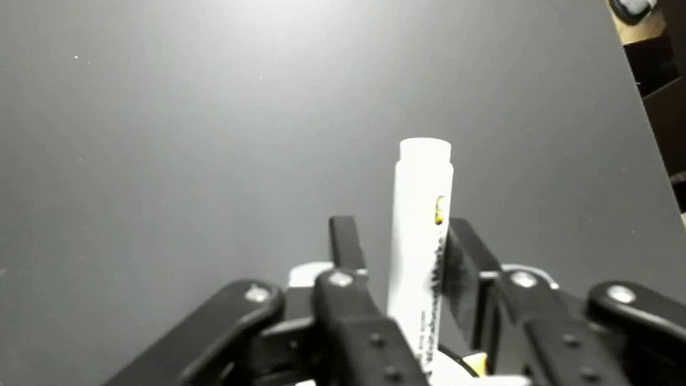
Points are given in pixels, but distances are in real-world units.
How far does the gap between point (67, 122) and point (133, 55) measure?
0.05 metres

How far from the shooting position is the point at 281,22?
1.141 feet

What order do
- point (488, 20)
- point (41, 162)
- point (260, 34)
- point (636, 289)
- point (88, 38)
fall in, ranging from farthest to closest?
point (488, 20) > point (260, 34) > point (88, 38) > point (41, 162) > point (636, 289)

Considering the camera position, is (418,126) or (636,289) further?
(418,126)

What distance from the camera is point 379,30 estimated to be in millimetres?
363

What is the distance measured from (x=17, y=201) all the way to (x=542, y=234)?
29.3 cm

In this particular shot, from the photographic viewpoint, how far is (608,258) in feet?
1.17

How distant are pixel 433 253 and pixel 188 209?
17.8 cm

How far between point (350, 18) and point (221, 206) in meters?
0.15

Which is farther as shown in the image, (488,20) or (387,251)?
(488,20)

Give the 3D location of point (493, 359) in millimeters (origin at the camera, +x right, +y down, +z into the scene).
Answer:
(34, 38, 133)

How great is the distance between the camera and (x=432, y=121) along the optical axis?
13.92 inches

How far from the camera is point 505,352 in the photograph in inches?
4.92

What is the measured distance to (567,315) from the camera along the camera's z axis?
4.37 inches

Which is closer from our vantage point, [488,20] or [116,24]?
[116,24]

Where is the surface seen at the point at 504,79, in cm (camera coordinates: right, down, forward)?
(10.2, -7.3, 37.5)

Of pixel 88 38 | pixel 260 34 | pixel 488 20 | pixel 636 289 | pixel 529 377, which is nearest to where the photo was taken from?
pixel 529 377

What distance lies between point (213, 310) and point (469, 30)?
31.5cm

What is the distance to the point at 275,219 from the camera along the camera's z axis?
31.3cm

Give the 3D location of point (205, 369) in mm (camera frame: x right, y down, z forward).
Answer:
(-23, 30, 96)

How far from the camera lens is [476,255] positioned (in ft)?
0.48

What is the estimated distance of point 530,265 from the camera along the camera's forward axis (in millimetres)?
342

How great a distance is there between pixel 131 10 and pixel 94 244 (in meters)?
0.14
